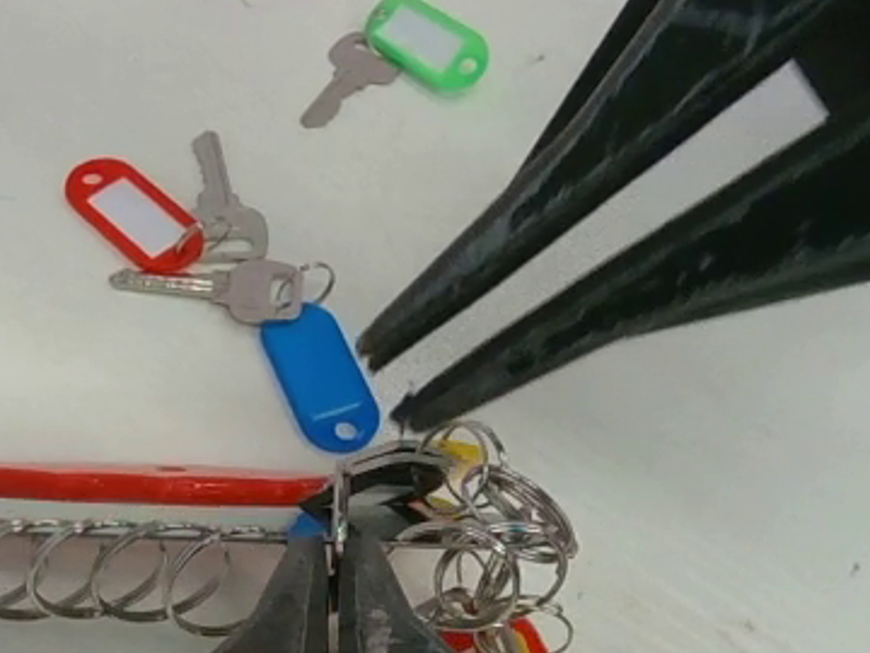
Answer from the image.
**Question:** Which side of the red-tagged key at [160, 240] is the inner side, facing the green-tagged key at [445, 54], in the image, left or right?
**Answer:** right

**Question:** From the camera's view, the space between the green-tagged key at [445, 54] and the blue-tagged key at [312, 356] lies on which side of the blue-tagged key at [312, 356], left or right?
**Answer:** right

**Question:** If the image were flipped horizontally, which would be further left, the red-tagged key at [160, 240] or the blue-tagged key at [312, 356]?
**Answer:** the blue-tagged key

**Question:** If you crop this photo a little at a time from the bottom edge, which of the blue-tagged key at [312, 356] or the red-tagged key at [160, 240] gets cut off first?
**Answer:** the blue-tagged key

